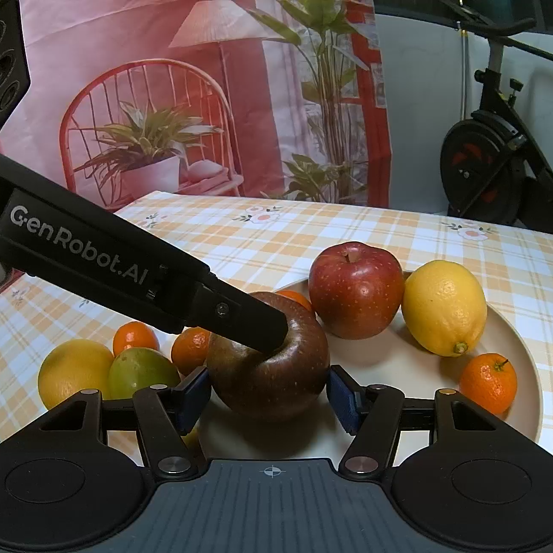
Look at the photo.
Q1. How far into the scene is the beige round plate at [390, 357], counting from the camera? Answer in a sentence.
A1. Measured from the camera, the beige round plate at [390, 357] is 0.189m away.

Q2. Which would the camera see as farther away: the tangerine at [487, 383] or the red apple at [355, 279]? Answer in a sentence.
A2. Comparing the red apple at [355, 279] and the tangerine at [487, 383], the more distant object is the red apple.

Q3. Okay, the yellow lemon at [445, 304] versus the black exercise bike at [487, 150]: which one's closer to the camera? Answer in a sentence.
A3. Between the black exercise bike at [487, 150] and the yellow lemon at [445, 304], the nearer to the camera turns out to be the yellow lemon.

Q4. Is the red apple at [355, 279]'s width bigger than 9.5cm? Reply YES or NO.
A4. NO

